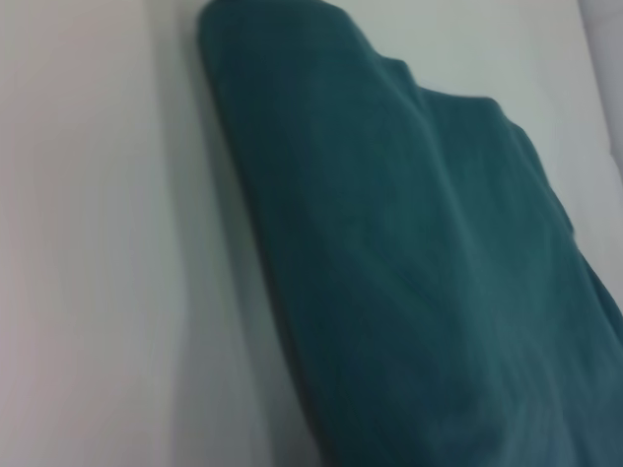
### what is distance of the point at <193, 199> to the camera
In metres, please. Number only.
0.196

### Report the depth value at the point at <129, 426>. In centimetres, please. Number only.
15.8

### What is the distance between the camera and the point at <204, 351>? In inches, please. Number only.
7.2

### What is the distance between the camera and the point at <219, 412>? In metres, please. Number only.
0.181

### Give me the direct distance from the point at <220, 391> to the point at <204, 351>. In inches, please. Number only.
0.5

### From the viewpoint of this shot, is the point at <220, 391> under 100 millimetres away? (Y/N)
N

